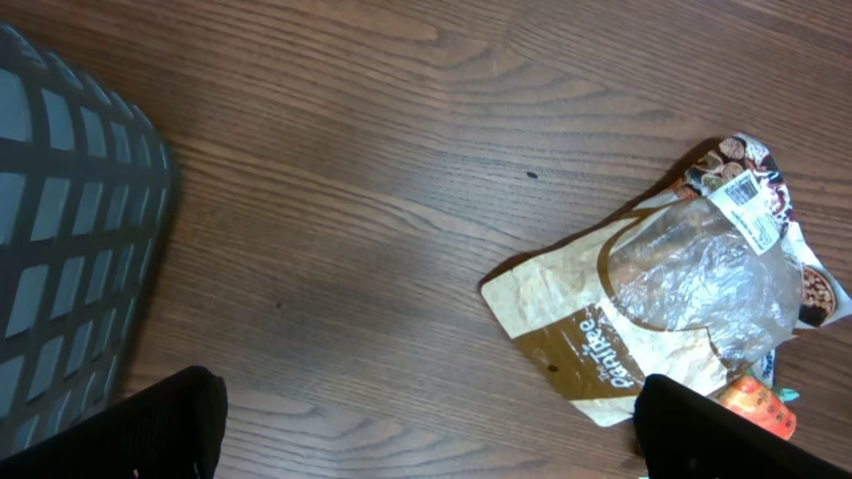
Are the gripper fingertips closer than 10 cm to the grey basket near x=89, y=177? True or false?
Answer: false
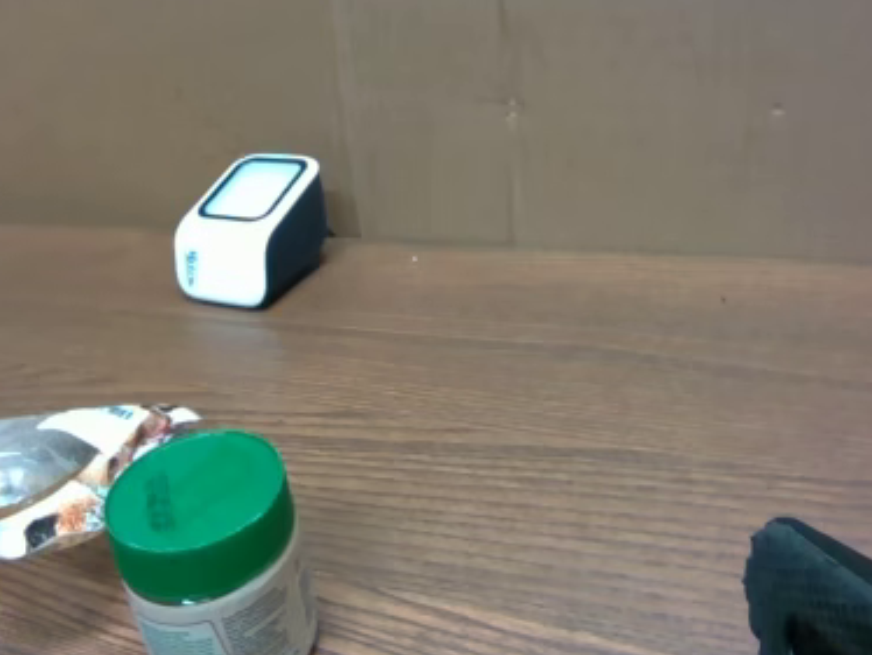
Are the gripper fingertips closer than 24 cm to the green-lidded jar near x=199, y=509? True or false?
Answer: true
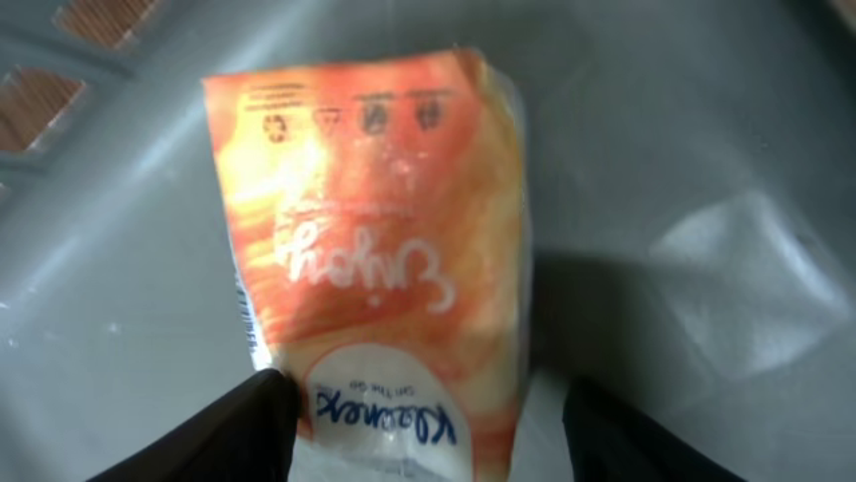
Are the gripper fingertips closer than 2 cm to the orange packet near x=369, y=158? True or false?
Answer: false
